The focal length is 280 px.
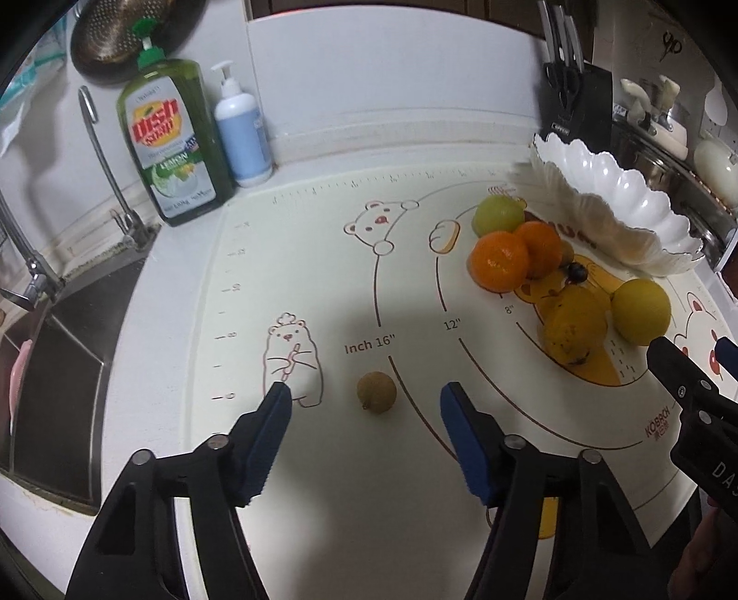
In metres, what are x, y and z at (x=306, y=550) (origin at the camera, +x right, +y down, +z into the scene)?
(-0.031, 0.126, 0.110)

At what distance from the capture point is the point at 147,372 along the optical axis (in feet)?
0.592

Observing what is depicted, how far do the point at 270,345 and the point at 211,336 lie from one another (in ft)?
0.182

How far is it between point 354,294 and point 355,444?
11.1 cm

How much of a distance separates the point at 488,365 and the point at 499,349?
0.015 m

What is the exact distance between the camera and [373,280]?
0.222 m

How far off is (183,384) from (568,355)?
0.267 metres

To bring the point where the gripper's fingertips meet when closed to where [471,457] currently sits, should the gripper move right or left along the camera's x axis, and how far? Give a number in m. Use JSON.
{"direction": "right", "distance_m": 0.033}

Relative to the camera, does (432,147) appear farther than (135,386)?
Yes

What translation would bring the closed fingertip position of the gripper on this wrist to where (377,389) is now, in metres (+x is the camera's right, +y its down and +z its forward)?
(0.006, 0.006, 0.017)

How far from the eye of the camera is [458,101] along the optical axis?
369mm

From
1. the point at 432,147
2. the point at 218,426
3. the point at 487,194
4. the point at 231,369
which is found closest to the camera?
the point at 218,426

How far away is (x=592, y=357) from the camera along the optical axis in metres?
0.165

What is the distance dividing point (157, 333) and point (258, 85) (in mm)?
355

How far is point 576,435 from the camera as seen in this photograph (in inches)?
5.25

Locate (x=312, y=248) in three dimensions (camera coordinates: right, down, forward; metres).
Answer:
(-0.049, -0.060, 0.251)

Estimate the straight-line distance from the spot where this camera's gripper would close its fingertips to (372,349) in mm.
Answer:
56

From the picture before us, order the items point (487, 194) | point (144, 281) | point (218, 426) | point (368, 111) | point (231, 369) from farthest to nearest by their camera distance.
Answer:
1. point (368, 111)
2. point (487, 194)
3. point (144, 281)
4. point (231, 369)
5. point (218, 426)

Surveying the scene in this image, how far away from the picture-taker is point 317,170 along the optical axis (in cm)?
35.9

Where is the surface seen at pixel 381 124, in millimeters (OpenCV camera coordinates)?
(25, -295, 374)

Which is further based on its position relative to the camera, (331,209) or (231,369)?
(331,209)

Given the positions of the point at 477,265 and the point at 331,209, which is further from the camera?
the point at 331,209

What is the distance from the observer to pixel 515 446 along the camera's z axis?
0.229ft

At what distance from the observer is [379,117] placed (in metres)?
0.372

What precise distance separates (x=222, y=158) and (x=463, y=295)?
1.075 feet

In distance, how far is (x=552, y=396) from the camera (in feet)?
0.500

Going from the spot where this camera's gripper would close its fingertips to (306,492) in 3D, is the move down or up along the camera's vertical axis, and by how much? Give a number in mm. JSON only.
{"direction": "down", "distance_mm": 63}
